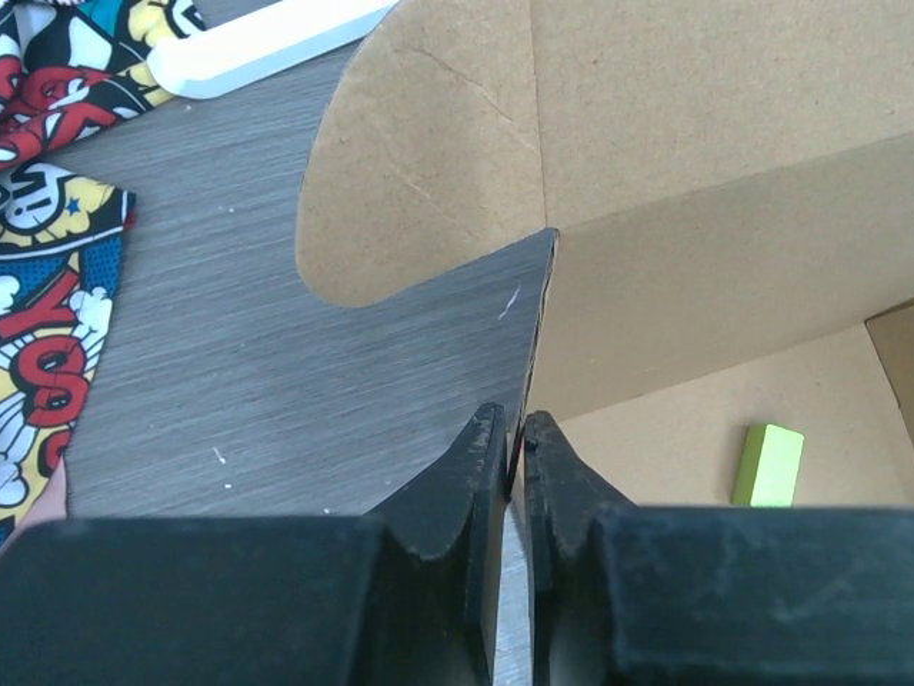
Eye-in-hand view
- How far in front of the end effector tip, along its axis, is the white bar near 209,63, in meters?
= 0.279
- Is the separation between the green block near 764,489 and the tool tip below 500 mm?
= Yes
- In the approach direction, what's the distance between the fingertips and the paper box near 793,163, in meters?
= 0.043
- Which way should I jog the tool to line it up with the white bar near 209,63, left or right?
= left
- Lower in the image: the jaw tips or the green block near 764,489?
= The green block near 764,489
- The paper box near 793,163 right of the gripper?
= Yes
